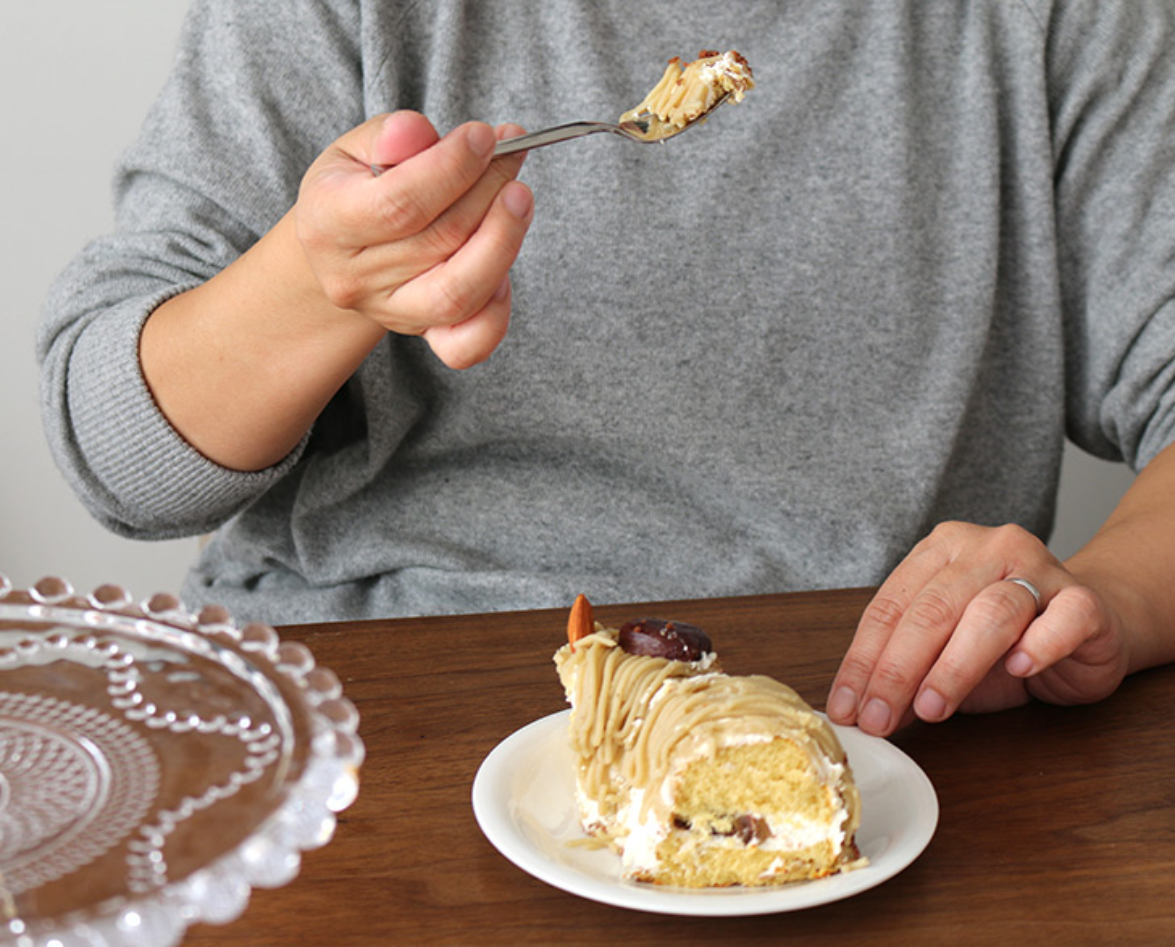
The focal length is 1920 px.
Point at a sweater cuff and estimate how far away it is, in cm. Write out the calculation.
Position in the image: (149, 439)
Edge pixels: (81, 333), (207, 529)
Span in the image = sqrt((207 - 81)**2 + (529 - 333)**2) = 233 px
True span ~ 10.7 cm
Distance = focal length * true span / span in the image = 1920 * 10.7 / 233 = 88.2 cm
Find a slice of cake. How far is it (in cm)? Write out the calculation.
Position in the image: (701, 760)
Edge pixels: (559, 650), (840, 870)
Span in the image = sqrt((840 - 559)**2 + (870 - 650)**2) = 357 px
True span ~ 11.5 cm
Distance = focal length * true span / span in the image = 1920 * 11.5 / 357 = 61.8 cm
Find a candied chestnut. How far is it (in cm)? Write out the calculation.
Position in the image: (664, 639)
Edge pixels: (618, 634), (712, 646)
Span in the image = sqrt((712 - 618)**2 + (646 - 634)**2) = 95 px
True span ~ 3.3 cm
Distance = focal length * true span / span in the image = 1920 * 3.3 / 95 = 66.7 cm
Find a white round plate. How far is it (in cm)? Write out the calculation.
Position in the image: (593, 875)
Edge pixels: (476, 817), (928, 836)
Span in the image = sqrt((928 - 476)**2 + (836 - 817)**2) = 452 px
True span ~ 15.0 cm
Distance = focal length * true span / span in the image = 1920 * 15.0 / 452 = 63.7 cm
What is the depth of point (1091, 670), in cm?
72.9
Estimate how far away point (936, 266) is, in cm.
102.1
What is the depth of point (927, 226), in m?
1.023
